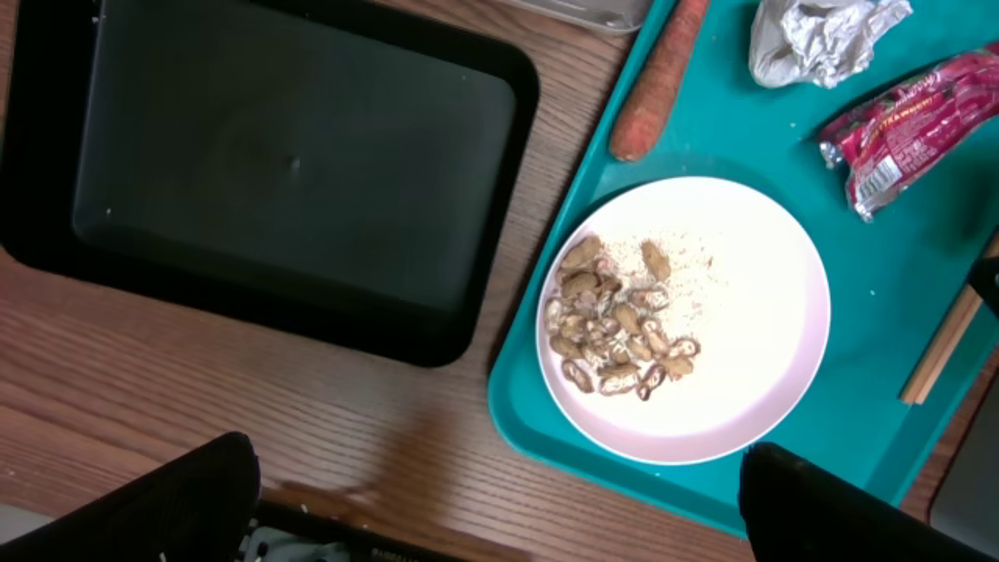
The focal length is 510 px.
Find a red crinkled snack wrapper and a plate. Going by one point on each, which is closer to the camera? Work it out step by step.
Red crinkled snack wrapper: at (896, 133), depth ~ 29.3 cm
Plate: at (746, 286), depth ~ 32.7 cm
Comparison: 29.3 < 32.7
Closer to the camera: red crinkled snack wrapper
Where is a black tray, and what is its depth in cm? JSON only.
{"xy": [266, 147], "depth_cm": 30.6}
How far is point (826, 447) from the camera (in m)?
0.36
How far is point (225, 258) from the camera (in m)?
0.32
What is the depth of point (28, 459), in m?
0.34
